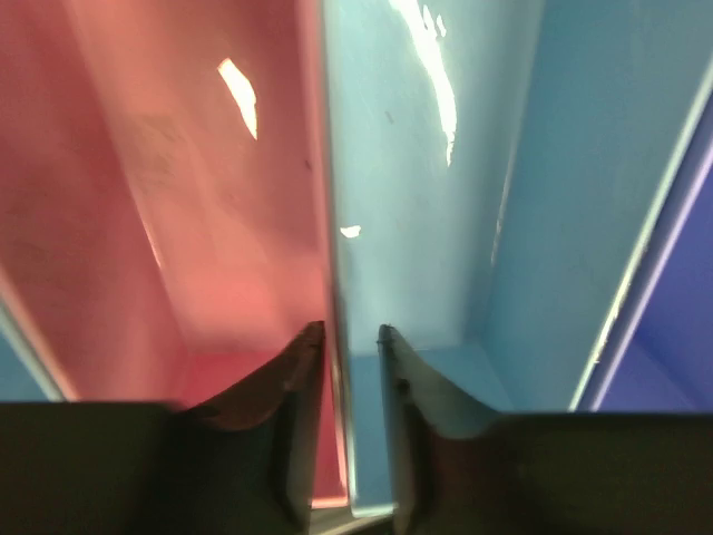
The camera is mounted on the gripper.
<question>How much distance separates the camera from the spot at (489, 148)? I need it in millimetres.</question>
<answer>157 mm</answer>
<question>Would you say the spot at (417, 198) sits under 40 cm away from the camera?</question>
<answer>Yes</answer>
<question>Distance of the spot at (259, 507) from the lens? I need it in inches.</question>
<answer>2.6 in</answer>
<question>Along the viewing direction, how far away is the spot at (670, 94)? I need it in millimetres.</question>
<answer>89 mm</answer>
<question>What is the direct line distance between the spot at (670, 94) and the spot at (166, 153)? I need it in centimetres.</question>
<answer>14.3 cm</answer>
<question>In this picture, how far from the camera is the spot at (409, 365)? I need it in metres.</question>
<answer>0.101 m</answer>
